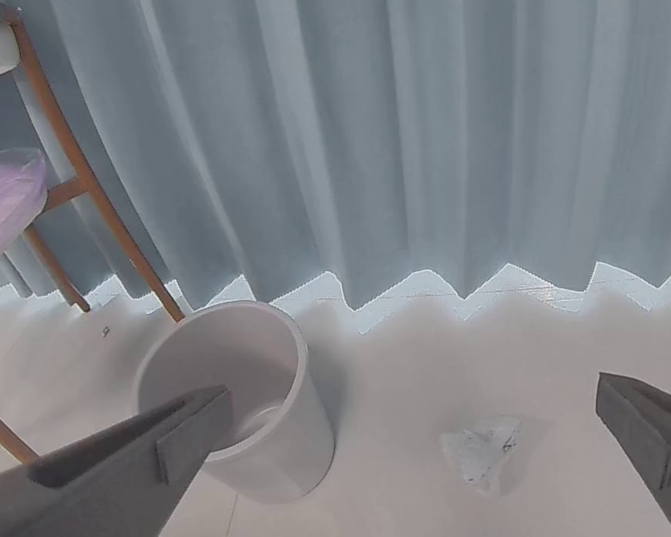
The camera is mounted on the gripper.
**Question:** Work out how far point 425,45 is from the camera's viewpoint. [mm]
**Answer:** 485 millimetres.

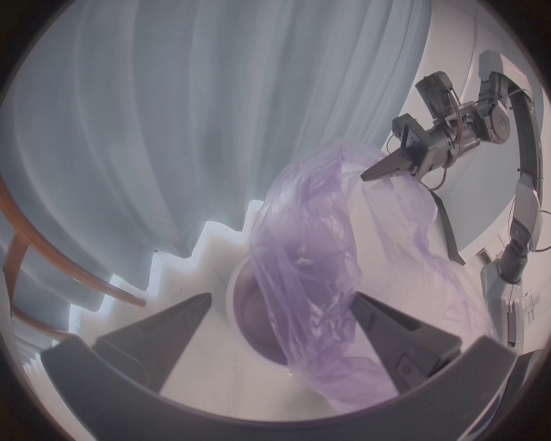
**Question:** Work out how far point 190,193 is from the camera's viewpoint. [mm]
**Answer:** 379 millimetres.

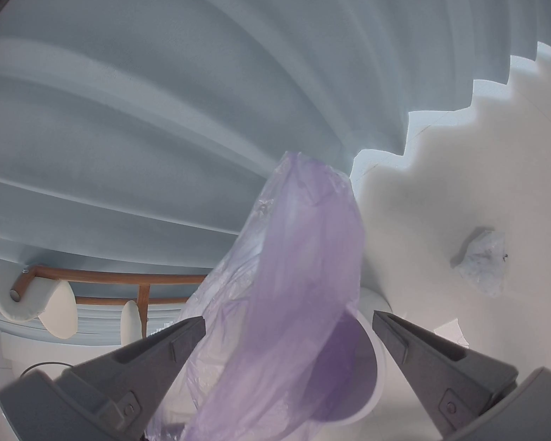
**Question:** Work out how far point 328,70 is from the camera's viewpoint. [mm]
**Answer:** 241 millimetres.

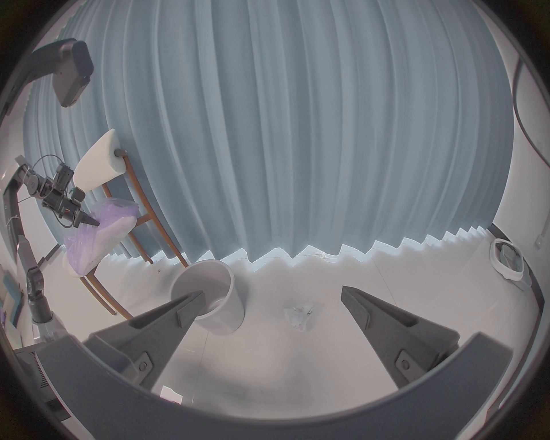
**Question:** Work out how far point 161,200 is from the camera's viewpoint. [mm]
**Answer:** 582 millimetres.

